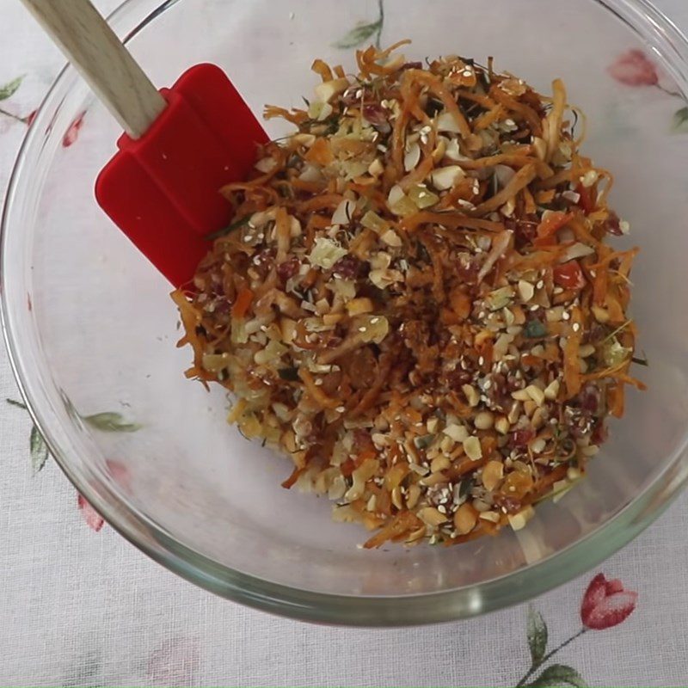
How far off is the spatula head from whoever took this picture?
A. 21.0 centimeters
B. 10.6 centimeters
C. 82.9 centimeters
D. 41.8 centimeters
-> D
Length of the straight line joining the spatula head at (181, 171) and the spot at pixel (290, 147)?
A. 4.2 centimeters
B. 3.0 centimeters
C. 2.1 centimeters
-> A
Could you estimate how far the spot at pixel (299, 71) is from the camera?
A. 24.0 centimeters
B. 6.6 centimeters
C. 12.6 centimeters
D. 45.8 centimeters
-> D
